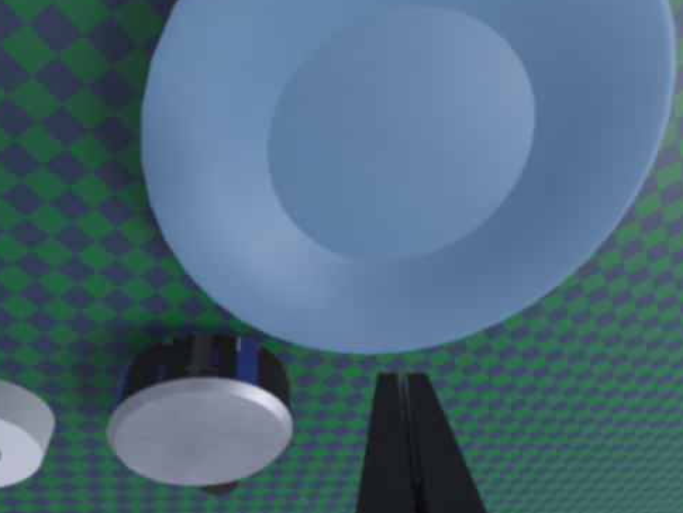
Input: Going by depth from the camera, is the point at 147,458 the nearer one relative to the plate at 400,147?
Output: No
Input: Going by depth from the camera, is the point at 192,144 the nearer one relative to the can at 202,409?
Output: Yes
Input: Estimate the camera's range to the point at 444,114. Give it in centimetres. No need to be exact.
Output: 18 cm
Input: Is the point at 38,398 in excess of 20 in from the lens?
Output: No
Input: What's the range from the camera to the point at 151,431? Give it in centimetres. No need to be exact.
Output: 22 cm
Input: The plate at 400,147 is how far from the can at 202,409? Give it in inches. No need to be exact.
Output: 6 in
